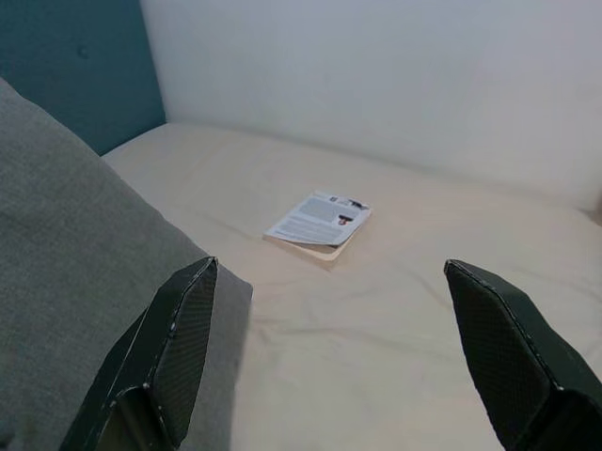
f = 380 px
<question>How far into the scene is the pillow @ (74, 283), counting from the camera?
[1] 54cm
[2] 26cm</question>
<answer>[2]</answer>
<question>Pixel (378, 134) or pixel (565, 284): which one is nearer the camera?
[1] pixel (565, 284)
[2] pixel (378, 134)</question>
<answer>[1]</answer>
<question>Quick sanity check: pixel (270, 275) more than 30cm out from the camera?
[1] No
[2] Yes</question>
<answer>[2]</answer>
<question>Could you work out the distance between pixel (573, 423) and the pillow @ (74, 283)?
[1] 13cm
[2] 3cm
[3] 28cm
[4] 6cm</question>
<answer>[3]</answer>
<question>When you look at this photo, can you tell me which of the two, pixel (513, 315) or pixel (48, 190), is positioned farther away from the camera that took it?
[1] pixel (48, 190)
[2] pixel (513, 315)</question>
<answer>[1]</answer>
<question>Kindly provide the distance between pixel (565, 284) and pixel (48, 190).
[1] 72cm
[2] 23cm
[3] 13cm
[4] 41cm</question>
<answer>[1]</answer>
